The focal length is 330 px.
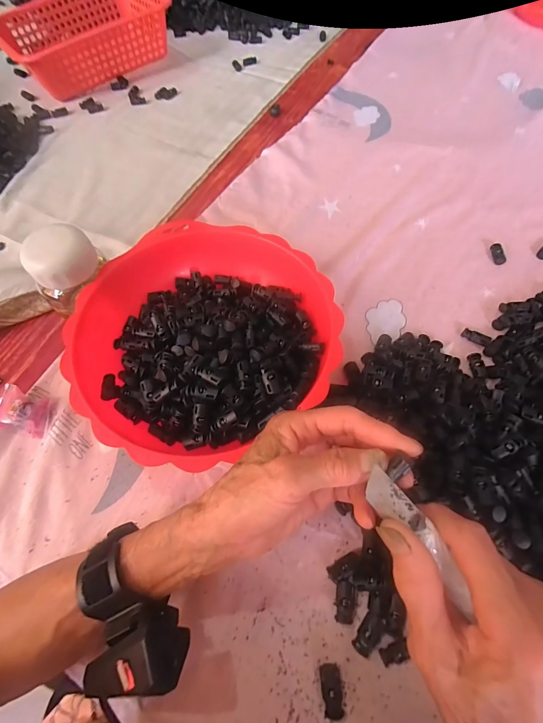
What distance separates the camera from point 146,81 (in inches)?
24.83

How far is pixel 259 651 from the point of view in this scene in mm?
247

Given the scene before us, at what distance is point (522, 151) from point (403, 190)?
0.698 ft

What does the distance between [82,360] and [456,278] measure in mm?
426

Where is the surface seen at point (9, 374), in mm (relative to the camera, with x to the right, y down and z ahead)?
(-289, 15, 357)

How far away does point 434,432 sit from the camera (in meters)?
0.281

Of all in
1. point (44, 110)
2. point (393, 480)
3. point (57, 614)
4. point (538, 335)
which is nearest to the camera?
point (393, 480)

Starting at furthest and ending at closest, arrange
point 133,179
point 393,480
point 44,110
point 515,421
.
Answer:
point 44,110 > point 133,179 > point 515,421 > point 393,480

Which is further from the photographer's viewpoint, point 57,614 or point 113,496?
point 113,496

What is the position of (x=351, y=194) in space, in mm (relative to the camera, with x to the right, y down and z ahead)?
(114, -240, 486)

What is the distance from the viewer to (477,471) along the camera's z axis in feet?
0.860

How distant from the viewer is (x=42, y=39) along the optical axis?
0.645 metres

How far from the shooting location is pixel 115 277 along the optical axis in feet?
1.100

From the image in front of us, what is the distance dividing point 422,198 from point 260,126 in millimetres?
295

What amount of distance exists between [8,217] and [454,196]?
0.628 m

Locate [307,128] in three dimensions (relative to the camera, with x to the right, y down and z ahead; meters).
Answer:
(0.057, -0.374, 0.543)

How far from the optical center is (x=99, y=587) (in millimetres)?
207

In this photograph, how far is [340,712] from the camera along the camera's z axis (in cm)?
22.9

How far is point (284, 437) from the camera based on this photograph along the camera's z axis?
0.213m

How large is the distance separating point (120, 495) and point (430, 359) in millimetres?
324

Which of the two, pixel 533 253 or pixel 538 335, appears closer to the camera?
pixel 538 335

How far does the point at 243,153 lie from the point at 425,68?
0.426m

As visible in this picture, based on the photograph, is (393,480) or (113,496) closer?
(393,480)
